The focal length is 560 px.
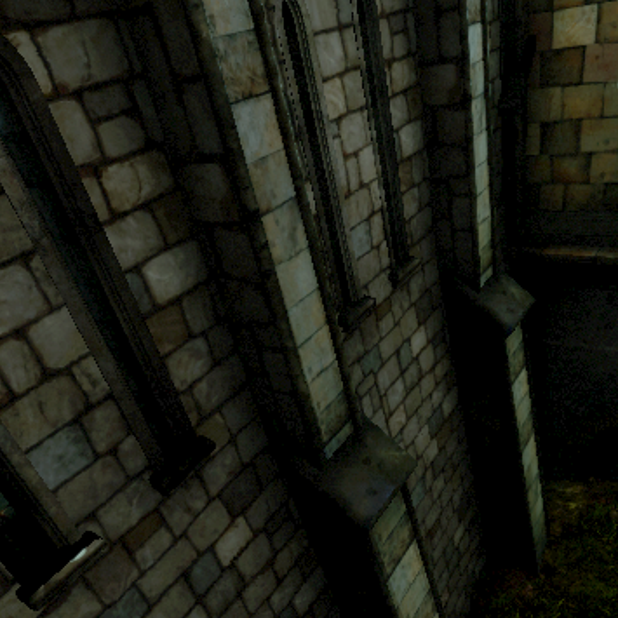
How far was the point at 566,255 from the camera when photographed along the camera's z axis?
7.77 m

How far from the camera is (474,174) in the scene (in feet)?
19.7

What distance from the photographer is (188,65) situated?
3264 mm

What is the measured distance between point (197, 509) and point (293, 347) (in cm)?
139

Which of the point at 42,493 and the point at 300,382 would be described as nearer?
the point at 42,493

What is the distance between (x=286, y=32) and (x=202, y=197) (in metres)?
1.68

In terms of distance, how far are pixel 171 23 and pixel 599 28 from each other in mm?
6105

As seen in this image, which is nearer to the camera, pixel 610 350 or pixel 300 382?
pixel 300 382

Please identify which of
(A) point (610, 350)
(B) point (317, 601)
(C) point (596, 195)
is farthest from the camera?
(A) point (610, 350)

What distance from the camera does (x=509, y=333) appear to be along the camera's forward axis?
6327mm

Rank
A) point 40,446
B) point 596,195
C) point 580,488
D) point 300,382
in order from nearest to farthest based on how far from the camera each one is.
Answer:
point 40,446, point 300,382, point 596,195, point 580,488

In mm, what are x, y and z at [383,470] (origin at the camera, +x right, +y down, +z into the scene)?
(646, 1389, 4528)

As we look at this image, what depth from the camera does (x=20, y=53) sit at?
3002 millimetres

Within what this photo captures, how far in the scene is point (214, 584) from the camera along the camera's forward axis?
4.12 meters

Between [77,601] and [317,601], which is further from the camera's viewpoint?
[317,601]

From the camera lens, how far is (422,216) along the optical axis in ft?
20.5

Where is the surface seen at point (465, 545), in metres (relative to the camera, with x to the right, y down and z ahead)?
(2.40, 3.62, 7.80)

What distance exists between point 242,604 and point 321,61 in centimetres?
435

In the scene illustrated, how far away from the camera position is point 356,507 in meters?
4.23

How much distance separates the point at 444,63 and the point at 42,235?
4190mm

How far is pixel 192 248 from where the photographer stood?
3.83 m

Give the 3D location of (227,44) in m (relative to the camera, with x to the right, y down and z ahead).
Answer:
(-0.40, -1.36, 3.34)

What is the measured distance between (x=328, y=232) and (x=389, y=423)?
227 centimetres
